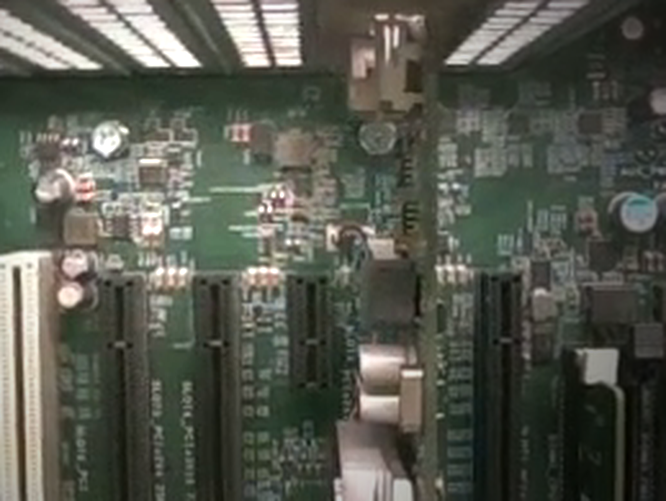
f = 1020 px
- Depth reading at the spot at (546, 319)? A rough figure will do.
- 22 cm
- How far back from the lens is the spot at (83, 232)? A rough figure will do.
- 22 cm
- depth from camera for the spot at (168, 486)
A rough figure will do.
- 22 cm
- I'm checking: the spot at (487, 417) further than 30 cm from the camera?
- No
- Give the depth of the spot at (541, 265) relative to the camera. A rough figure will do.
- 22 cm
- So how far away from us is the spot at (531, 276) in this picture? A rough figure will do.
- 22 cm
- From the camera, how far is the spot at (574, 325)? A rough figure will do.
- 23 cm
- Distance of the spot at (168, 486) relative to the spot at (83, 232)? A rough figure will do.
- 6 cm
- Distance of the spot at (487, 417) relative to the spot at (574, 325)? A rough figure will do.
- 3 cm
